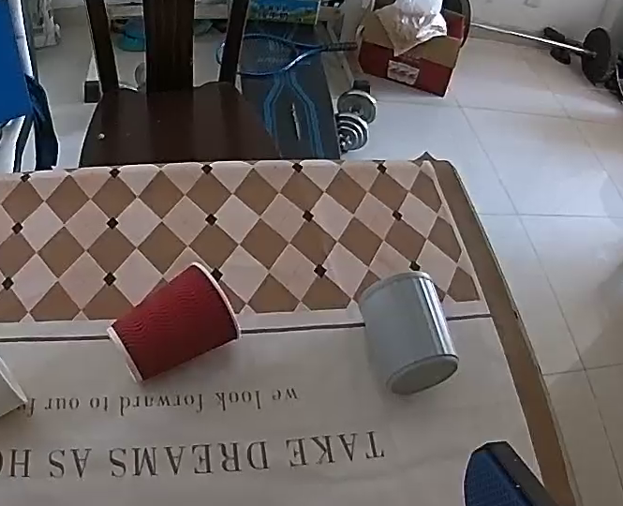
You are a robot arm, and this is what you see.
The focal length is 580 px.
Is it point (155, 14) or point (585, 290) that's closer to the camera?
Pretty sure it's point (155, 14).
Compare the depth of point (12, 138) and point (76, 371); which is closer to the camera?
Point (76, 371) is in front.
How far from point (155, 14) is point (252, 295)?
Roughly 0.90 m in a straight line.
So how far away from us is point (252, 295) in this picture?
It's 0.64 m away.
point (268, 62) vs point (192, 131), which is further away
Point (268, 62), I'd say.
